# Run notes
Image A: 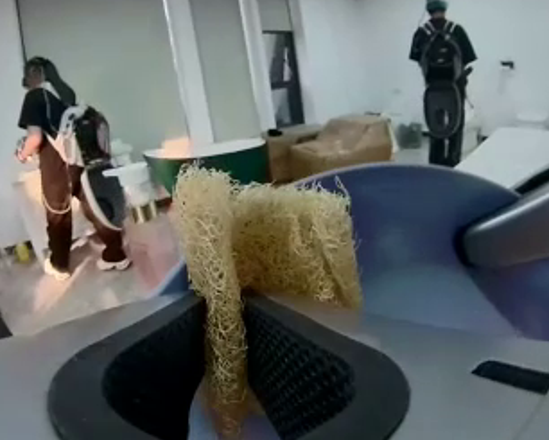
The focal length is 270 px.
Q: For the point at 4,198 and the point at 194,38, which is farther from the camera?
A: The point at 194,38
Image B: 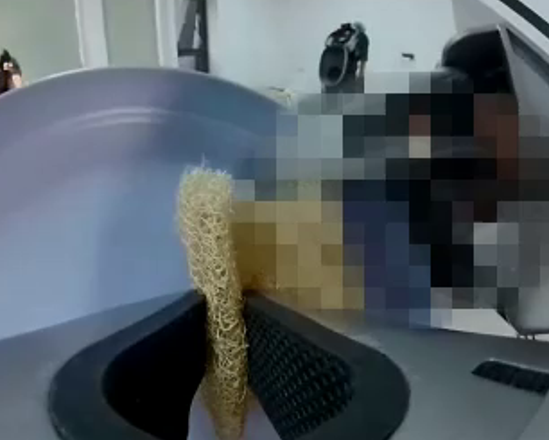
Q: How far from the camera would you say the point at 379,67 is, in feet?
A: 11.7 feet
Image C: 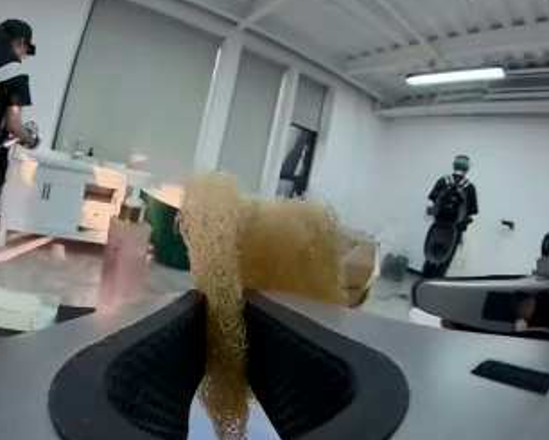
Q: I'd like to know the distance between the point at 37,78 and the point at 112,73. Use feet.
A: 2.5 feet
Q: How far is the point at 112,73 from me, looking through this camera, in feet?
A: 7.0 feet
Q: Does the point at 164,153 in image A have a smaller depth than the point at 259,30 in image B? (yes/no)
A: Yes
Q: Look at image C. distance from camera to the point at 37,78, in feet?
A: 5.4 feet
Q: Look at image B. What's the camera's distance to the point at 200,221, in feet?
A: 0.3 feet
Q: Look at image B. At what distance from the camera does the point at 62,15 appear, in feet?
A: 5.1 feet
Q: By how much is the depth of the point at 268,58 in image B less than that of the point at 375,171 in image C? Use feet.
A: 2.4 feet
